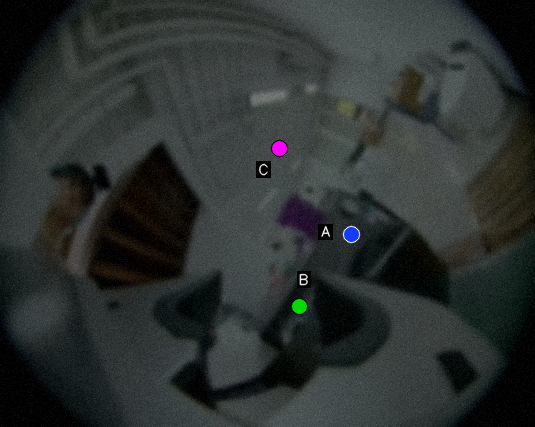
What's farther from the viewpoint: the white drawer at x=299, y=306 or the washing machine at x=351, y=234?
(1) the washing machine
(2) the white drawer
1
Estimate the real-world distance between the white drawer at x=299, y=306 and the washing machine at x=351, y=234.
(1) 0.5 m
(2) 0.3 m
2
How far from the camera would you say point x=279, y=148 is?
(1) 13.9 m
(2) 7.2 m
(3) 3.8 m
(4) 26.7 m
3
